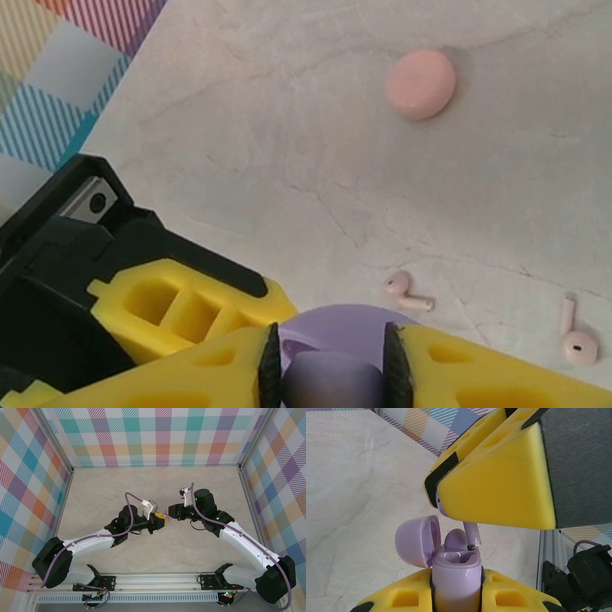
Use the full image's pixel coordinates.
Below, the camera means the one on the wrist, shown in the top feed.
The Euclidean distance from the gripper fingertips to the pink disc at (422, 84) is 0.30 meters.
